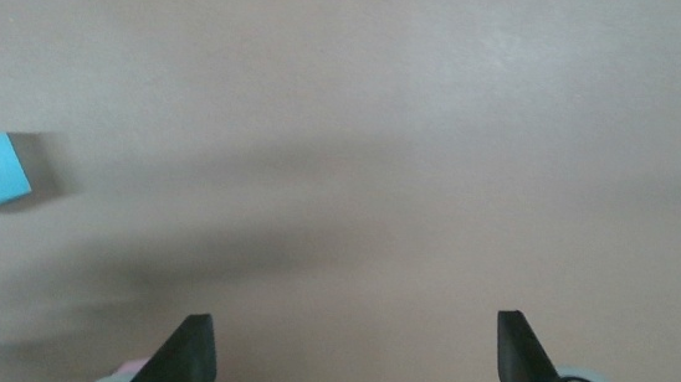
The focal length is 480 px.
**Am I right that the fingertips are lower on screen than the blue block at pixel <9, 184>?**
Yep

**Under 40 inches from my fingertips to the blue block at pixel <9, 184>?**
Yep

